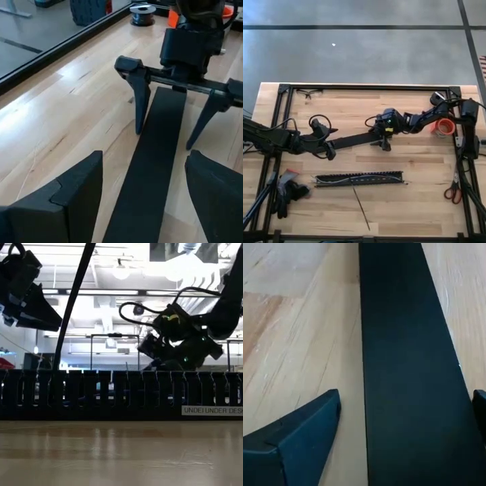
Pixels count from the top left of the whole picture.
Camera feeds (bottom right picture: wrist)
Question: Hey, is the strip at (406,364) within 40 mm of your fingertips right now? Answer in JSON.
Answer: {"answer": true}

